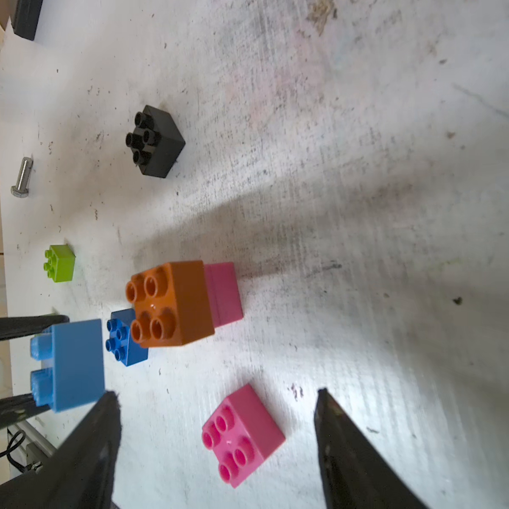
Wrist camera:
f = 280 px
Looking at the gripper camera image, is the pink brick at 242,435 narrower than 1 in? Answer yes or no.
No
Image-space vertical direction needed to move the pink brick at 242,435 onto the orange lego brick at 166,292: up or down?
Up
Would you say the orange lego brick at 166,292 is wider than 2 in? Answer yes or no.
No
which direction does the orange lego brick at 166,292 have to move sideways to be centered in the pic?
Right
